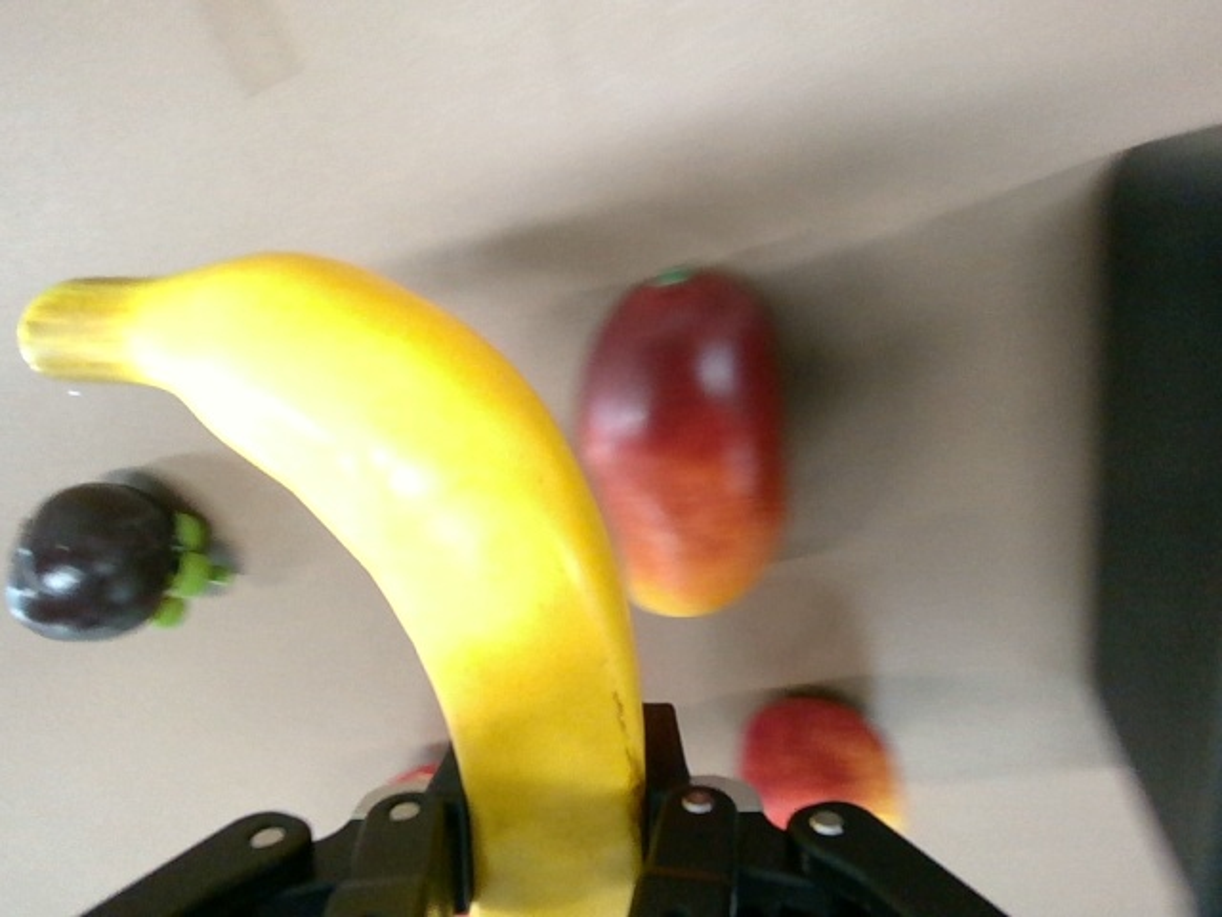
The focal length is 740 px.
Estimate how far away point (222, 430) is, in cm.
10.3
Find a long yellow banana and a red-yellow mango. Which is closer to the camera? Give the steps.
Long yellow banana: at (430, 495), depth: about 9.8 cm
Red-yellow mango: at (686, 446), depth: about 21.8 cm
Depths: 9.8 < 21.8
Closer: long yellow banana
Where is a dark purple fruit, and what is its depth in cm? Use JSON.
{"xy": [100, 558], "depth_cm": 27.8}
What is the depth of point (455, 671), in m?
0.11
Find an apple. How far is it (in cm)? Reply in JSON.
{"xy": [816, 759], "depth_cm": 28.8}
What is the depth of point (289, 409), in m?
0.10
